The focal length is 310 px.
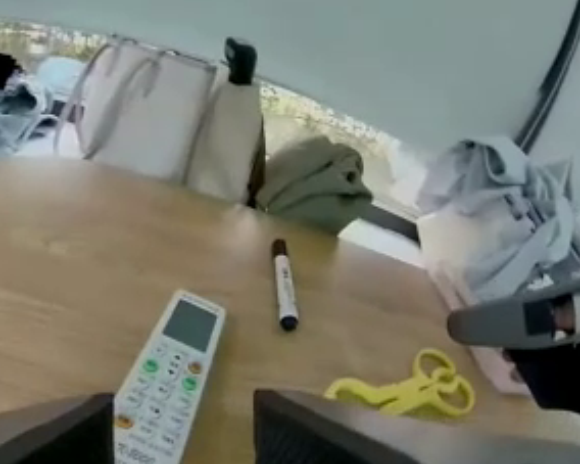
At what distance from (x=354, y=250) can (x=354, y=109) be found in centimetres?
38.5

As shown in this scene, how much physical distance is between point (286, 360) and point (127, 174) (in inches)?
13.23

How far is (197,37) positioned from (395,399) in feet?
2.245

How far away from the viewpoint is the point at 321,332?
0.306 m

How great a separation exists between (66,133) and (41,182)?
0.289 m

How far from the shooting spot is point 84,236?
252 mm

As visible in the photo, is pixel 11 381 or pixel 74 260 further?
pixel 74 260

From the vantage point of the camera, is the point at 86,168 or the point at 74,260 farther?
the point at 86,168

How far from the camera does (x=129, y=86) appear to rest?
1.331 ft

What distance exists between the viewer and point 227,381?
0.677ft

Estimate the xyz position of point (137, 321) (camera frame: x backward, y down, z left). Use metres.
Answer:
(-0.207, 0.070, 0.112)

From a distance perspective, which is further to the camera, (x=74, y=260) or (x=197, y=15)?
(x=197, y=15)

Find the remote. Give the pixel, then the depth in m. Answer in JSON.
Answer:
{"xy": [166, 395], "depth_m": 0.148}

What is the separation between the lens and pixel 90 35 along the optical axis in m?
0.494

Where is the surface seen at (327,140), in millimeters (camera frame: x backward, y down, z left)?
(-589, -171, -75)

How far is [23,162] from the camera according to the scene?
302 mm

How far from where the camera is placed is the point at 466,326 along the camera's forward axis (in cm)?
21.1

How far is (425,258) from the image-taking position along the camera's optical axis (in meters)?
0.842
